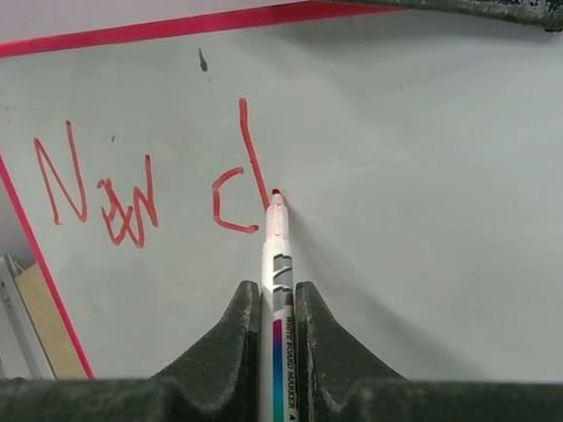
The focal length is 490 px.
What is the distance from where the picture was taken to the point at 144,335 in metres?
0.273

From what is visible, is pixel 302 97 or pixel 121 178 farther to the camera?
pixel 121 178

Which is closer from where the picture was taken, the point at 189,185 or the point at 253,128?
the point at 253,128

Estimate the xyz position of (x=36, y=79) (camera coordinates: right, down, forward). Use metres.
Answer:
(-0.109, -0.058, 0.221)

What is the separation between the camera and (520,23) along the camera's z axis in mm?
128

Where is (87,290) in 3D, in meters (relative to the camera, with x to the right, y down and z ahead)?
(-0.111, 0.046, 0.278)

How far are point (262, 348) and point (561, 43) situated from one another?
0.367ft

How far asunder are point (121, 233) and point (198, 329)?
0.062 metres

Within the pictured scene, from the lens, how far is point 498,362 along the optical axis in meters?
0.181

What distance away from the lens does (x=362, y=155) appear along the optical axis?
0.170 m

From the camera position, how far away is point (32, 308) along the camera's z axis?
1.700ft

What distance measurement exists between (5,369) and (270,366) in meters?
0.474

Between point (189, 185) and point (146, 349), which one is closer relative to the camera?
point (189, 185)

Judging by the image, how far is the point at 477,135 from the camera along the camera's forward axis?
0.150 m

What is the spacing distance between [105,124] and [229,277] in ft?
0.283

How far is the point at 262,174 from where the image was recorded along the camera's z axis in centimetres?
19.1

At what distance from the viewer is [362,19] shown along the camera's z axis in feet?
0.495
